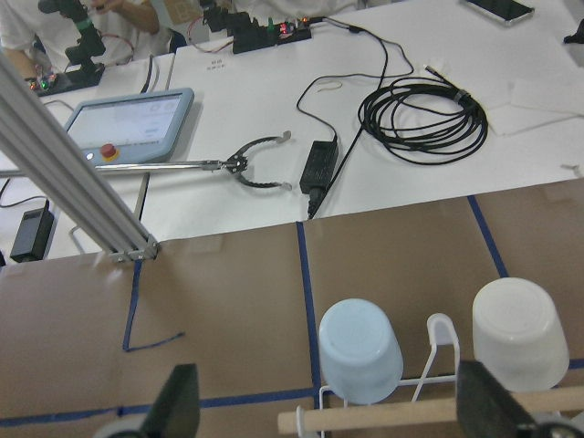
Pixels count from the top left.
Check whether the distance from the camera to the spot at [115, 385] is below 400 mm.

nope

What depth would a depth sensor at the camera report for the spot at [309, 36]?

About 1027 mm.

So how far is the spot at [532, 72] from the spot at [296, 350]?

The distance is about 698 mm.

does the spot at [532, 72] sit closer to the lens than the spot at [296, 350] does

nope

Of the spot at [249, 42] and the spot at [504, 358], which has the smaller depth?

The spot at [504, 358] sits closer.

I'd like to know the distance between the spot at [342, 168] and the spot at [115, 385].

I'd say 485 mm.

